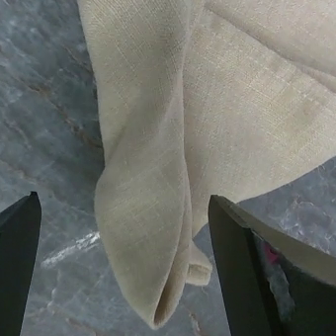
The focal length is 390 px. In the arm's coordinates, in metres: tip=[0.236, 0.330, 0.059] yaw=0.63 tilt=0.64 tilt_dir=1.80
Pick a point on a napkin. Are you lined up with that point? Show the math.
Napkin: at (155, 240)
Spot straight below the gripper: (114, 192)
Offset right in the image ≈ 0.014 m
Offset up in the image ≈ -0.019 m
Image right, in the arm's axes = (cos(yaw), sin(yaw)) = (cos(0.63), sin(0.63)) = (0.808, 0.589)
Image up, in the arm's axes = (-sin(yaw), cos(yaw)) = (-0.589, 0.808)
Move = offset right × image right + offset up × image up = 0.014 × (0.808, 0.589) + (-0.019) × (-0.589, 0.808) = (0.023, -0.007) m
Goal = tip + move = (0.236, 0.330) + (0.023, -0.007) = (0.259, 0.323) m
Distance to move = √(0.023² + (-0.007)²) = 0.024 m
Lined up (within 0.02 m)? 0.024 ≥ 0.02, so no
